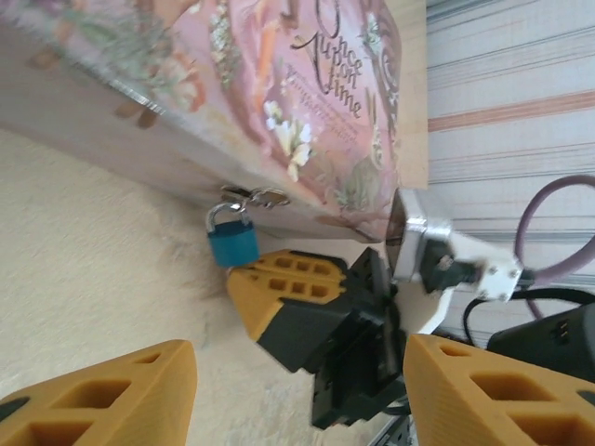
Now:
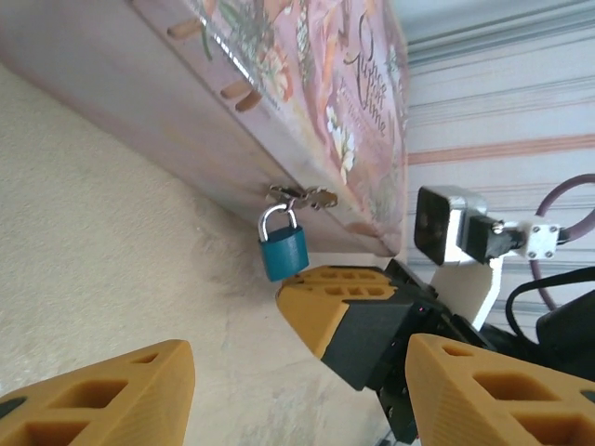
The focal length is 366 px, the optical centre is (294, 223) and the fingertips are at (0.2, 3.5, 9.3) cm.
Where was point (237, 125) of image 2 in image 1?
[152, 139]
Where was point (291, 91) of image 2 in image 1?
[203, 98]
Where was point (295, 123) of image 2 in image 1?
[211, 131]
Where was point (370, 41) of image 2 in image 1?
[334, 15]
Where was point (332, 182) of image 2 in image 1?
[276, 183]
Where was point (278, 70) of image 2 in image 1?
[181, 79]
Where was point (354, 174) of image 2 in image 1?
[311, 167]
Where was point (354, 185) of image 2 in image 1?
[311, 179]
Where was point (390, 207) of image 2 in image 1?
[369, 193]
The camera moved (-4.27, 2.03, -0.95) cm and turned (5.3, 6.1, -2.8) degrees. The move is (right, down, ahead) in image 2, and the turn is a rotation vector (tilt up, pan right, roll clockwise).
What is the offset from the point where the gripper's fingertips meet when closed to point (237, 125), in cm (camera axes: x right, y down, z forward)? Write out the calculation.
Match in image 1: (152, 139)
Lens distortion: small
Without the rotation = (152, 139) rotated by (-5.3, -6.1, 2.8) degrees = (112, 163)
Disparity in x = 112 - 237 = -125 px
Pixels from centre = 112 - 294 = -182 px
Depth = (focal length · move right - pixels from centre · move ahead) / disparity = (366 · (-4.27) - (-182) · (-0.95)) / (-125) = (-1562.82 - 172.9) / (-125) = -1735.72 / (-125) = 13.9 cm
Right of the camera = (x - centre x) · depth / focal length = (237 - 294) · 13.9 / 366 = -2.2 cm
Down from the camera = (y - centre y) · depth / focal length = (125 - 223) · 13.9 / 366 = -3.7 cm
Offset = (right, down, depth) - fingertips = (-2.2, -3.7, 13.9) - (0.2, 3.5, 9.3) = (-2.4, -7.2, 4.6) cm
If I closed now, would that point be between the fingertips? no
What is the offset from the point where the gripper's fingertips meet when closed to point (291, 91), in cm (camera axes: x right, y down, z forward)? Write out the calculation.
Match in image 1: (203, 98)
Lens distortion: small
Without the rotation = (203, 98) rotated by (-5.3, -6.1, 2.8) degrees = (169, 126)
Disparity in x = 169 - 291 = -122 px
Pixels from centre = 169 - 294 = -125 px
Depth = (focal length · move right - pixels from centre · move ahead) / disparity = (366 · (-4.27) - (-125) · (-0.95)) / (-122) = (-1562.82 - 118.75) / (-122) = -1681.57 / (-122) = 13.8 cm
Right of the camera = (x - centre x) · depth / focal length = (291 - 294) · 13.8 / 366 = -0.1 cm
Down from the camera = (y - centre y) · depth / focal length = (91 - 223) · 13.8 / 366 = -5.0 cm
Offset = (right, down, depth) - fingertips = (-0.1, -5.0, 13.8) - (0.2, 3.5, 9.3) = (-0.3, -8.5, 4.5) cm
If I closed now, would that point be between the fingertips? no
